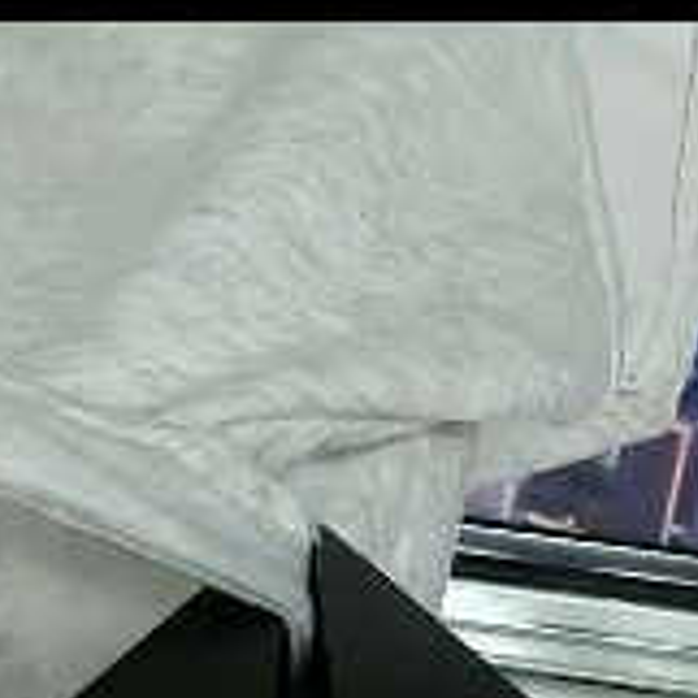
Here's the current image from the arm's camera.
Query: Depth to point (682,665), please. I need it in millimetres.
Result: The distance from the camera to point (682,665) is 443 mm.
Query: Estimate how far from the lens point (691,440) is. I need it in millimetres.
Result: The depth of point (691,440) is 430 mm.
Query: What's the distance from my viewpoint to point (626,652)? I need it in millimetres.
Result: Seen from the camera, point (626,652) lies at a depth of 443 mm.
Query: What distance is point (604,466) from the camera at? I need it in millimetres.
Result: As far as I can tell, point (604,466) is 434 mm from the camera.
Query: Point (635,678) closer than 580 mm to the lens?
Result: yes
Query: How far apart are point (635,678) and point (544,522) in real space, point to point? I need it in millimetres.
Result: The distance separating point (635,678) and point (544,522) is roughly 84 mm.
